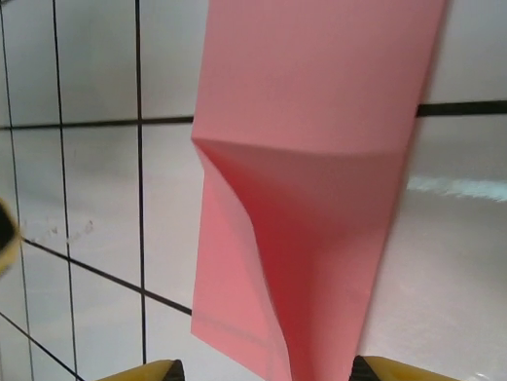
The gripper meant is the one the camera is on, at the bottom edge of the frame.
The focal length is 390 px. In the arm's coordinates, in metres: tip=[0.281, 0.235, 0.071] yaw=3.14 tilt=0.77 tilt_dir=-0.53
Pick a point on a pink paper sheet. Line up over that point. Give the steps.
Pink paper sheet: pixel (312, 81)
Going straight down, the gripper lands at: (375, 315)
Error right in the picture ≈ -0.023 m
Error up in the picture ≈ 0.087 m
Picture right, in the arm's axes = (cos(yaw), sin(yaw)) = (cos(3.14), sin(3.14)) = (-1.000, 0.002)
Picture up, in the arm's axes = (-sin(yaw), cos(yaw)) = (-0.002, -1.000)
Move = error right · picture right + error up · picture up = -0.023 · (-1.000, 0.002) + 0.087 · (-0.002, -1.000) = (0.023, -0.087) m
New position = tip + move = (0.281, 0.235) + (0.023, -0.087) = (0.304, 0.148) m
Length of the move = √(0.023² + (-0.087)²) = 0.090 m
Already lined up (within 0.02 m)? 0.090 ≥ 0.02, so no
